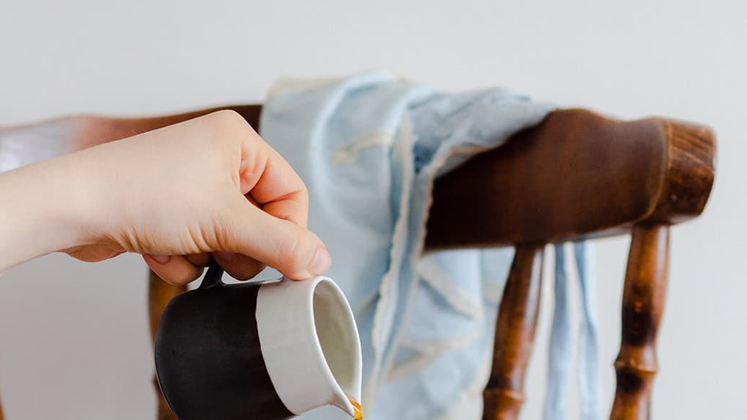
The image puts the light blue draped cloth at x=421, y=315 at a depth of 123.6 cm.
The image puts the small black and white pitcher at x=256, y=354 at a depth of 86.1 cm.
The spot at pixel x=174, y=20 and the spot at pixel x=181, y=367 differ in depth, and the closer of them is the spot at pixel x=181, y=367.
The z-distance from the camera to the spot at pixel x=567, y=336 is 116.3 cm.
